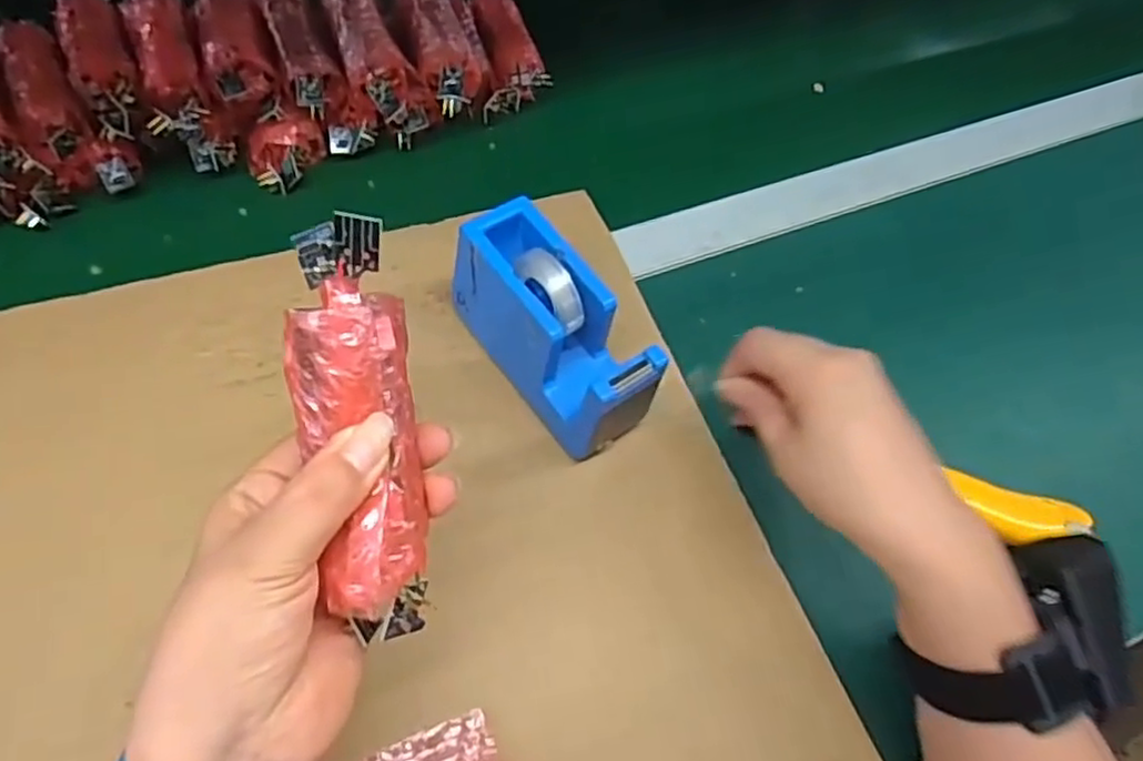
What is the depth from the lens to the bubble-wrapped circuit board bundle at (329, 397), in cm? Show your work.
Edge pixels: (335, 210), (386, 638)
Actual size across the line of sight ≈ 14.2 cm
Size in the image = √((386 - 335)² + (638 - 210)²) = 431 px
Focal length ≈ 760 px
Distance from the camera = focal length × actual size / size in the image = 760 × 14.2 / 431 = 25.0 cm
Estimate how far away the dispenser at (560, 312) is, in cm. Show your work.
Edge pixels: (467, 219), (634, 427)
Actual size across the line of sight ≈ 14.7 cm
Size in the image = √((634 - 467)² + (427 - 219)²) = 267 px
Distance from the camera = focal length × actual size / size in the image = 760 × 14.7 / 267 = 41.8 cm
